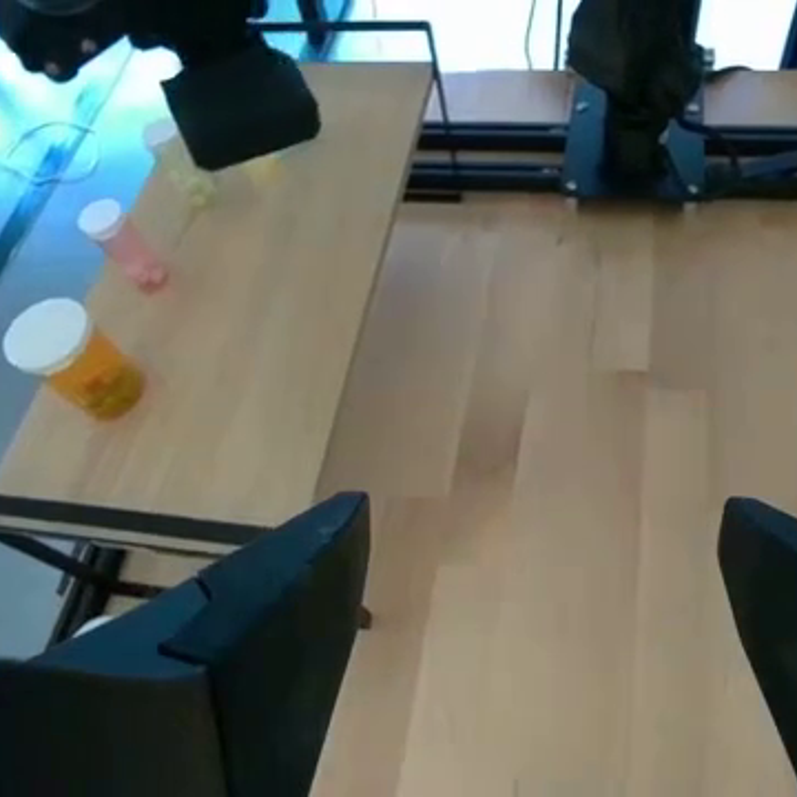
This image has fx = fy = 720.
Q: Compared with 6 centimetres, is the small orange bottle seen at [60, 350] narrower? Reply YES or NO.
A: YES
Q: Should the small orange bottle seen at [60, 350] go down or up in the frame in order to reach the pinkish bottle seen at [105, 222]?
A: up
